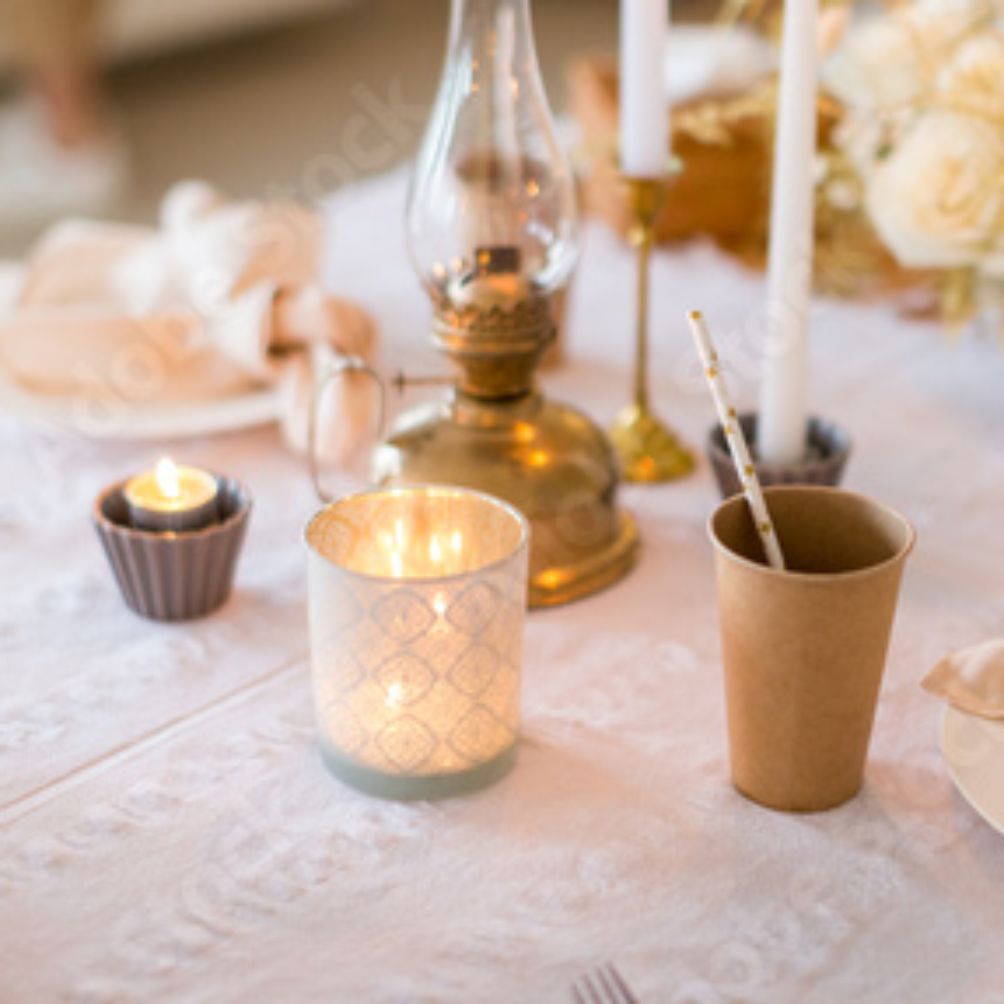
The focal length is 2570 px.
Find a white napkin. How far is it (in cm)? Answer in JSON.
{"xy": [176, 313], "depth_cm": 118.1}
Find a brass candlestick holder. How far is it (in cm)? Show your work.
Pixel: (638, 418)
Endpoints: (645, 176), (648, 481)
Size in pixels = √((648 - 645)² + (481 - 176)²) = 305 px
Physical size ≈ 13.6 cm
Distance from the camera = focal length × physical size / size in pixels = 2570 × 13.6 / 305 = 114.6 cm
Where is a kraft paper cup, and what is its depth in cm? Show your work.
Pixel: (806, 641)
Endpoints: (792, 809), (820, 488)
Size in pixels = √((820 - 792)² + (809 - 488)²) = 322 px
Physical size ≈ 11.1 cm
Distance from the camera = focal length × physical size / size in pixels = 2570 × 11.1 / 322 = 88.6 cm
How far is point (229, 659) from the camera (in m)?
0.983
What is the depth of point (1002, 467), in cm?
116.3
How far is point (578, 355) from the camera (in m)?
1.260
